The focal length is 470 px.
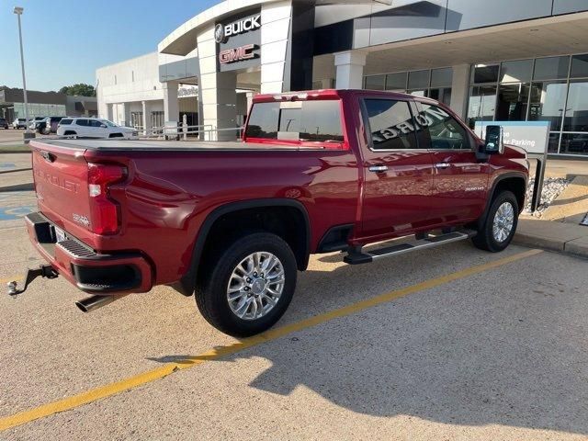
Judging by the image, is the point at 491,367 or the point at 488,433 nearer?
the point at 488,433

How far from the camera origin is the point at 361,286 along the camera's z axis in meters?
4.94

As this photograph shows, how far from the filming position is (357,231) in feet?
14.5

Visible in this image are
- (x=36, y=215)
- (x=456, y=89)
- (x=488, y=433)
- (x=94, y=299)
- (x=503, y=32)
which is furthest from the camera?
(x=456, y=89)

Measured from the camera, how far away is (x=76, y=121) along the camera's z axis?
31500 mm

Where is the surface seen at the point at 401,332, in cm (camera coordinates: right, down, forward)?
(89, 92, 389)

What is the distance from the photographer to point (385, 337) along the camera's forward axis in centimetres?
379

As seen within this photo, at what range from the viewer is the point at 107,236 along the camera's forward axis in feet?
9.63

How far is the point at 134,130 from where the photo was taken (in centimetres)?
2745

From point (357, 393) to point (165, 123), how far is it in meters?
27.4

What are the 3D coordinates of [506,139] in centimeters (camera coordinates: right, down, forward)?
(424, -162, 939)

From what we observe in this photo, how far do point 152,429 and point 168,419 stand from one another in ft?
0.38

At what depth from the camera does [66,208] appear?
3320 mm

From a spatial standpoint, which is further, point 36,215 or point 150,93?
point 150,93

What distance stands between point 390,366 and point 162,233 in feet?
6.04

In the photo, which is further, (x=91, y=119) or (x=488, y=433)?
(x=91, y=119)

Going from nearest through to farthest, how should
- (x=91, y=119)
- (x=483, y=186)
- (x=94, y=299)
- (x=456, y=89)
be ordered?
(x=94, y=299) < (x=483, y=186) < (x=456, y=89) < (x=91, y=119)

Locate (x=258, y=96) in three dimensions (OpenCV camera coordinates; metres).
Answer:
(-0.41, -1.44, 5.47)

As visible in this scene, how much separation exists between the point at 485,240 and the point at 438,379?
335 centimetres

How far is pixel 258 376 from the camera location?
323cm

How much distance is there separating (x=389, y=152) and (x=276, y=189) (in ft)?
4.70

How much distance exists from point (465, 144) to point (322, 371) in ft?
11.3

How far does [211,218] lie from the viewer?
3.30 meters
